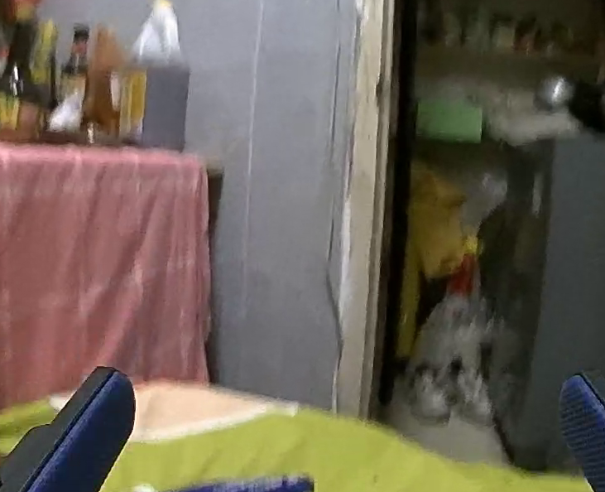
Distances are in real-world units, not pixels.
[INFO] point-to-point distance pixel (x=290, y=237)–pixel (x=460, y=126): 1215 mm
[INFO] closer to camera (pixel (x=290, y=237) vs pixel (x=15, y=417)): Pixel (x=15, y=417)
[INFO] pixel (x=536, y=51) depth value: 1769 mm
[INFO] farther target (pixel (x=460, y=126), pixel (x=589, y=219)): Pixel (x=460, y=126)
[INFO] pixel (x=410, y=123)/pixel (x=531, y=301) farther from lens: Pixel (x=410, y=123)
